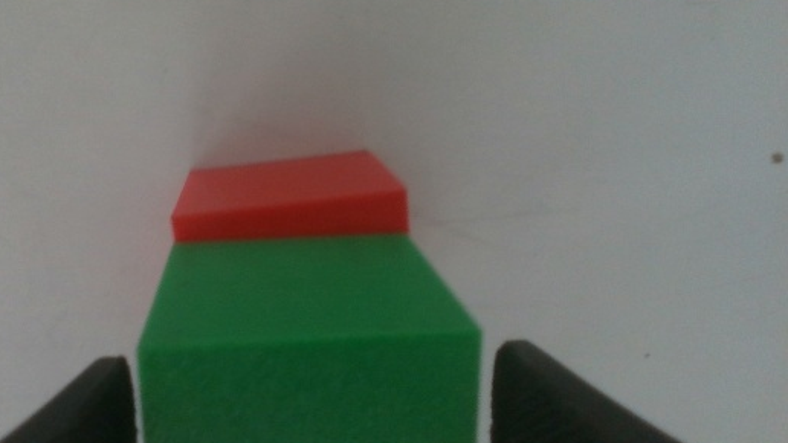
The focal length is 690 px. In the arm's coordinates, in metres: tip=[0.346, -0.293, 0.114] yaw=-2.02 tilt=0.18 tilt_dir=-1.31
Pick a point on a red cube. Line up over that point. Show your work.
Red cube: at (287, 196)
Going straight down, the gripper lands at: (321, 408)
Gap right in the picture ≈ 0.001 m
Gap up in the picture ≈ 0.027 m
Picture right, in the arm's axes = (cos(yaw), sin(yaw)) = (cos(-2.02), sin(-2.02)) = (-0.434, -0.901)
Picture up, in the arm's axes = (-sin(yaw), cos(yaw)) = (0.901, -0.434)
Move = gap right × picture right + gap up × picture up = 0.001 × (-0.434, -0.901) + 0.027 × (0.901, -0.434) = (0.024, -0.013) m
Target = tip + move = (0.346, -0.293) + (0.024, -0.013) = (0.370, -0.306) m
Distance to move = √(0.024² + (-0.013)²) = 0.027 m
Lined up to begin with (within 0.02 m)? 0.027 ≥ 0.02, so no
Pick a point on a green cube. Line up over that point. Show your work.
Green cube: at (310, 365)
Going straight down, the gripper lands at: (321, 408)
Gap right in the picture ≈ -0.004 m
Gap up in the picture ≈ 0.017 m
Picture right, in the arm's axes = (cos(yaw), sin(yaw)) = (cos(-2.02), sin(-2.02)) = (-0.434, -0.901)
Picture up, in the arm's axes = (-sin(yaw), cos(yaw)) = (0.901, -0.434)
Move = gap right × picture right + gap up × picture up = -0.004 × (-0.434, -0.901) + 0.017 × (0.901, -0.434) = (0.017, -0.004) m
Target = tip + move = (0.346, -0.293) + (0.017, -0.004) = (0.363, -0.297) m
Distance to move = √(0.017² + (-0.004)²) = 0.017 m
Lined up to begin with (within 0.02 m)? 0.017 < 0.02, so yes
